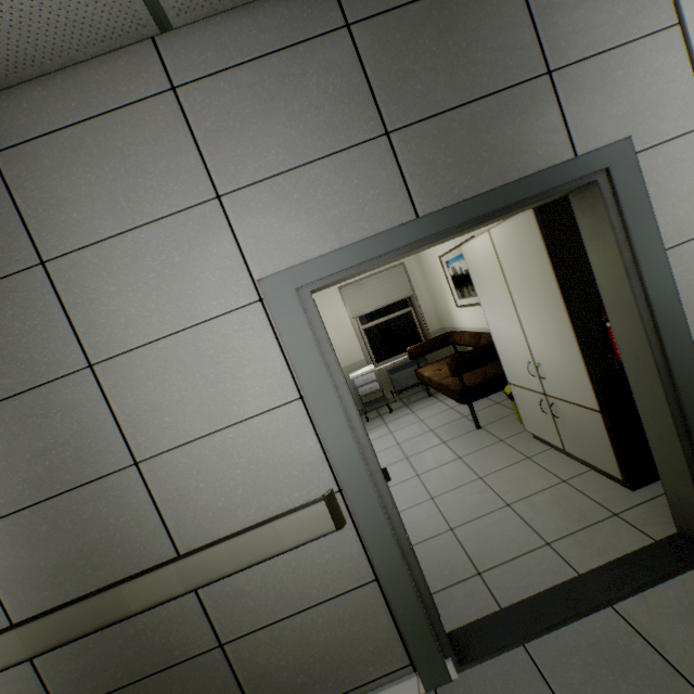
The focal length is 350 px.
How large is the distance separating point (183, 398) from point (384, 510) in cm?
108

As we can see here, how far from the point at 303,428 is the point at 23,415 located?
1246 millimetres

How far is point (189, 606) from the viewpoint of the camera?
65.3 inches

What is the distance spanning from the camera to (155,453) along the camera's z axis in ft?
5.25

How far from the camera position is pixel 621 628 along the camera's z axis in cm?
169

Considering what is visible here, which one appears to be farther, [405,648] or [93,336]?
[405,648]

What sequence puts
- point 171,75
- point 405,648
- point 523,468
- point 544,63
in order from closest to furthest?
point 171,75, point 544,63, point 405,648, point 523,468

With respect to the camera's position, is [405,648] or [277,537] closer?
[277,537]

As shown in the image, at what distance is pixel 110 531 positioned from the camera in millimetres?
1610

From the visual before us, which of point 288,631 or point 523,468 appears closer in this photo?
point 288,631

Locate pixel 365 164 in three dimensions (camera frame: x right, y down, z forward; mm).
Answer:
(86, -833, 1581)

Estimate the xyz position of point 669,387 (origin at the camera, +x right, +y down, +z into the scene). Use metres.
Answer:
(1.62, 0.20, 1.75)

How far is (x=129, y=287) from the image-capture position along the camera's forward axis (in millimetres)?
1547

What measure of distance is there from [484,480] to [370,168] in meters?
2.89

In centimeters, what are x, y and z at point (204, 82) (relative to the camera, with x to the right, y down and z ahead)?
(-62, -115, 151)

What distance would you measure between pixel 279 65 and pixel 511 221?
1824 mm

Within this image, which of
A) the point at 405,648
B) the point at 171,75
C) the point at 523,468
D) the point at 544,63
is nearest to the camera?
the point at 171,75

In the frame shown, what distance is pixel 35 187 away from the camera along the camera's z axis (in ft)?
4.90

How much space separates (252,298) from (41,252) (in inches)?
36.2

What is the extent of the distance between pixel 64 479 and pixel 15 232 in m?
1.11

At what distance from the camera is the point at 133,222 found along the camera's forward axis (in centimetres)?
153

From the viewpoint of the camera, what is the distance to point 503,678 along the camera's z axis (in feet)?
5.49

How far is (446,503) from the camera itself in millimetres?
3125
